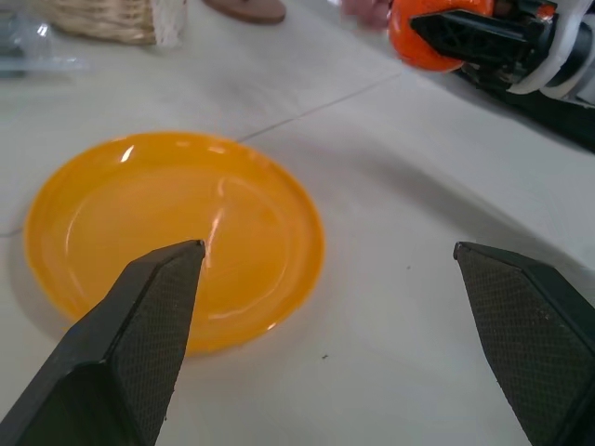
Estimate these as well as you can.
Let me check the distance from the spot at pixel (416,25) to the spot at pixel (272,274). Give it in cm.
Around 20.5 cm
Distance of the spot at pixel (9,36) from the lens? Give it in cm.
Around 32.1 cm
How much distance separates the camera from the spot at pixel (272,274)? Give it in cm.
Around 26.5 cm
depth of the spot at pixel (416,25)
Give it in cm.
Around 25.7 cm
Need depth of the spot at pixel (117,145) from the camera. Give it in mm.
Around 290 mm
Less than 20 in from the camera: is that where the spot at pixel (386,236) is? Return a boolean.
True
